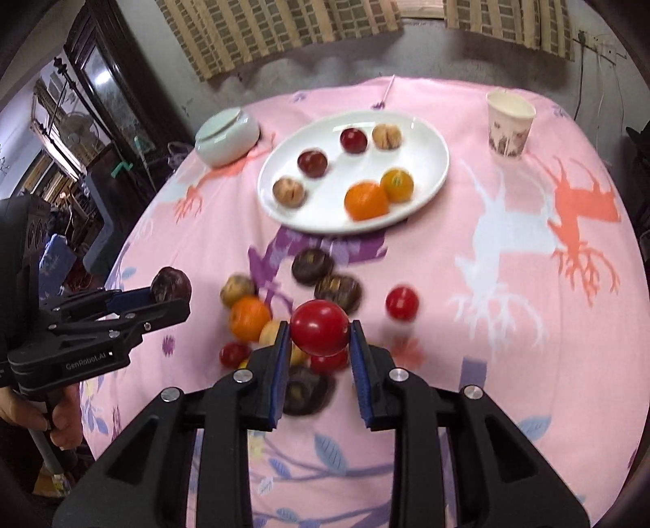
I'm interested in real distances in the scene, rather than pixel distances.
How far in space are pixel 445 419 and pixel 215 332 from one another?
26.2 cm

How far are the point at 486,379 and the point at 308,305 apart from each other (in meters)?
0.167

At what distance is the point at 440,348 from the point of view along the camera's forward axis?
18.8 centimetres

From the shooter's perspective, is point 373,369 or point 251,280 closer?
point 373,369

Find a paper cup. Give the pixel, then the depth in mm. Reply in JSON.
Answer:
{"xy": [510, 124], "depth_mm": 202}

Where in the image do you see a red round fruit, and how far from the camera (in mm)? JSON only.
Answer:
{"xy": [320, 333], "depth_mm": 111}

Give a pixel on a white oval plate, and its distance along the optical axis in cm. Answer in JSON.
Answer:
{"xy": [423, 134], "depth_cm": 29.8}

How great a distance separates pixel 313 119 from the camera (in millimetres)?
415

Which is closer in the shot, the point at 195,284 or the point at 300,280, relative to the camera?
the point at 300,280

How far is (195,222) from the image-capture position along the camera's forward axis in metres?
0.378

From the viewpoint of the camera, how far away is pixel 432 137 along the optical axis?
0.284 m

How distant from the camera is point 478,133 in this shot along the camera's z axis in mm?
290

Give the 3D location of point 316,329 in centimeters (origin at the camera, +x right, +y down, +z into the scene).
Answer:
(-0.3, 2.9, 11.2)

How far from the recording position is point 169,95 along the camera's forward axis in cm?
101.9

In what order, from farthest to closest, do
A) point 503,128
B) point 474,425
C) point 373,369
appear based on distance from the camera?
point 503,128 → point 373,369 → point 474,425

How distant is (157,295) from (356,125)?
0.367 metres

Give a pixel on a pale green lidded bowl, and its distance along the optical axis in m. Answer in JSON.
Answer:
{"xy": [228, 136], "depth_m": 0.399}

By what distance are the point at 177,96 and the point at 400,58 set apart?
1221mm

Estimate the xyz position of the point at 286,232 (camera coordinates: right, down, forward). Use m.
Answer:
(-0.043, -0.040, 0.301)

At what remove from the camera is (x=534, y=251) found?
188mm

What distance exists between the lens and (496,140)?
0.797 feet
